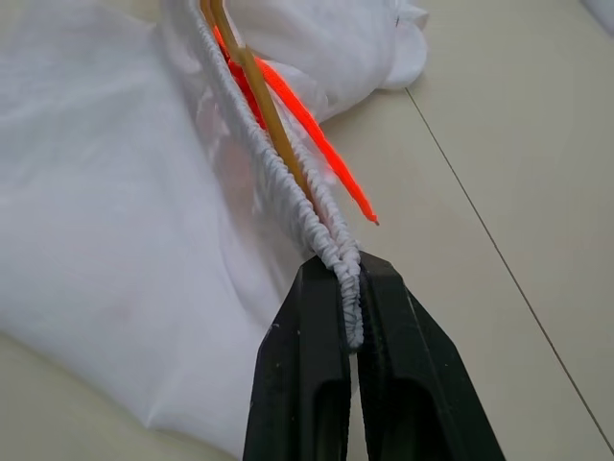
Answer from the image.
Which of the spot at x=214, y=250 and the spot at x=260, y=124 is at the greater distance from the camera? The spot at x=214, y=250
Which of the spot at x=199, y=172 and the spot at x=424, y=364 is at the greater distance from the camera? The spot at x=199, y=172
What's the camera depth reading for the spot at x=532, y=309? About 27.8 cm
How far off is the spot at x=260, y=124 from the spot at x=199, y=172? About 11.4 cm
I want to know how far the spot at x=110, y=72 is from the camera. About 25.1 cm
